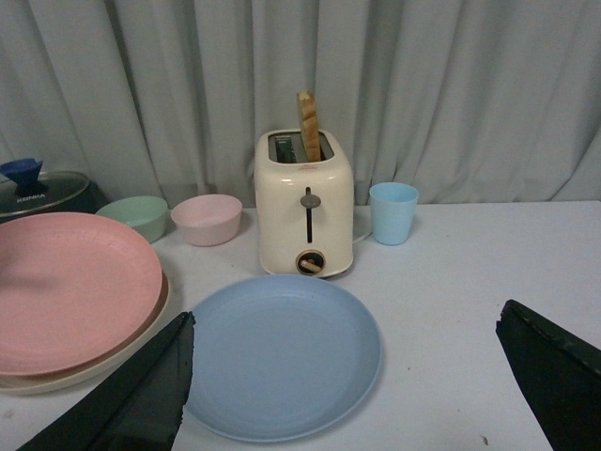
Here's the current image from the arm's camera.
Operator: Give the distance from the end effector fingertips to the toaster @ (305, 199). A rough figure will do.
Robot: 0.35 meters
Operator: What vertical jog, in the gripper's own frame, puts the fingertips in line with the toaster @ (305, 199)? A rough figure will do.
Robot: 0.12 meters down
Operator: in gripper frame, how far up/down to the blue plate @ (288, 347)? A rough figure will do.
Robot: 0.26 meters down
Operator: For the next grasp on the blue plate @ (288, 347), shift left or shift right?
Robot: left
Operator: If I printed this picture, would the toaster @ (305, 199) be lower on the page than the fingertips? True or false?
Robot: false
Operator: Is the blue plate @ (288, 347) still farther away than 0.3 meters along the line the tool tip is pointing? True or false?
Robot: false
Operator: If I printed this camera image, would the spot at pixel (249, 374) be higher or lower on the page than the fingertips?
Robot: lower
